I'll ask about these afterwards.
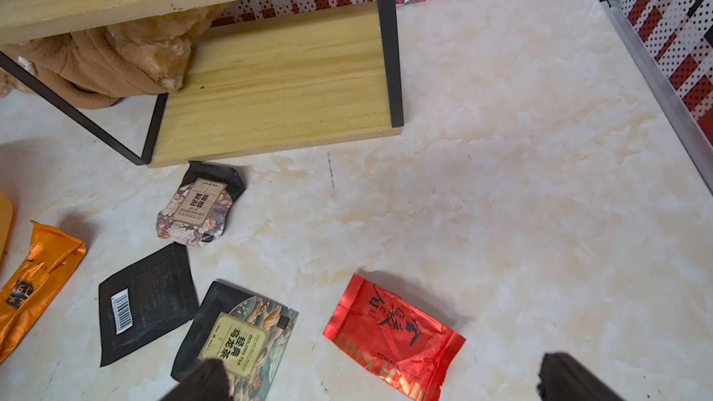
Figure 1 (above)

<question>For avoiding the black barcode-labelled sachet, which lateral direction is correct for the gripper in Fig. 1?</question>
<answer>Right.</answer>
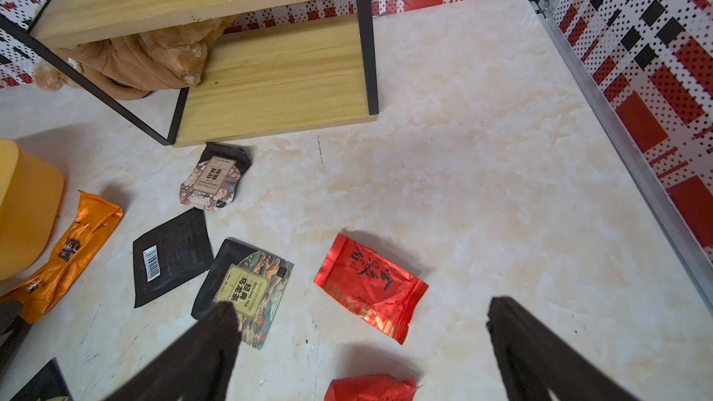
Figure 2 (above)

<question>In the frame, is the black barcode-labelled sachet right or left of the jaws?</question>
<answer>Left.</answer>
